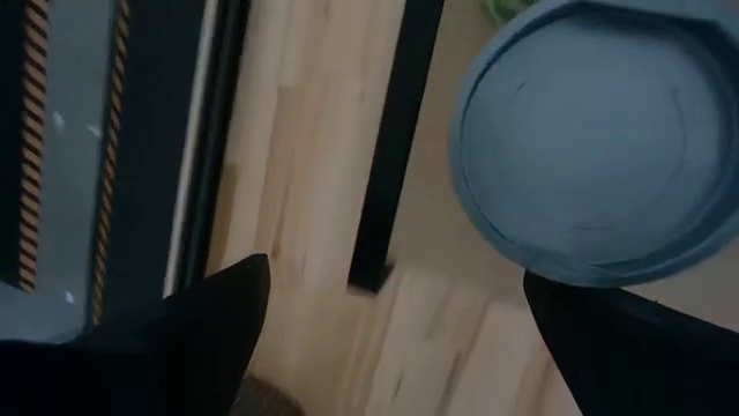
Determine the distance from the spot at pixel (706, 162) to the spot at pixel (29, 171). Use inches.
80.5

Looking at this photo, what's the depth of the spot at pixel (208, 105)? Use inches.
12.3

How far are the spot at pixel (110, 58) and the spot at pixel (208, 105) from each other? Use inches.
54.3

From the camera, how far is the spot at pixel (554, 168)? Use inches.
3.4

